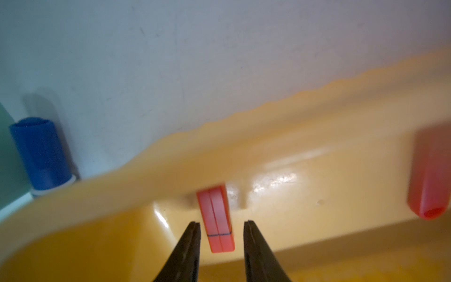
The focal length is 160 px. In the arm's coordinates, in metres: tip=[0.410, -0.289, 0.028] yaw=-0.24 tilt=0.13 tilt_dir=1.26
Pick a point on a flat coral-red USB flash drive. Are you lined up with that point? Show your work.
Flat coral-red USB flash drive: at (217, 220)
Going straight down, the gripper lands at: (224, 222)
Error right in the image ≈ -0.004 m
Error up in the image ≈ 0.002 m
Image right, in the arm's axes = (cos(yaw), sin(yaw)) = (cos(-0.24), sin(-0.24)) = (0.971, -0.238)
Image up, in the arm's axes = (-sin(yaw), cos(yaw)) = (0.238, 0.971)
Move = error right · image right + error up · image up = -0.004 · (0.971, -0.238) + 0.002 · (0.238, 0.971) = (-0.003, 0.003) m
Goal = tip + move = (0.410, -0.289) + (-0.003, 0.003) = (0.407, -0.286) m
Length of the move = √((-0.003)² + 0.003²) = 0.004 m
Lined up (within 0.02 m)? 0.004 < 0.02, so yes
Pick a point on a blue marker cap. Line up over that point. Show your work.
Blue marker cap: at (41, 154)
Going straight down, the gripper lands at: (224, 222)
Error right in the image ≈ -0.094 m
Error up in the image ≈ 0.046 m
Image right, in the arm's axes = (cos(yaw), sin(yaw)) = (cos(-0.24), sin(-0.24)) = (0.971, -0.238)
Image up, in the arm's axes = (-sin(yaw), cos(yaw)) = (0.238, 0.971)
Move = error right · image right + error up · image up = -0.094 · (0.971, -0.238) + 0.046 · (0.238, 0.971) = (-0.080, 0.067) m
Goal = tip + move = (0.410, -0.289) + (-0.080, 0.067) = (0.330, -0.222) m
Length of the move = √((-0.080)² + 0.067²) = 0.104 m
Lined up before moving (within 0.02 m)? 0.104 ≥ 0.02, so no
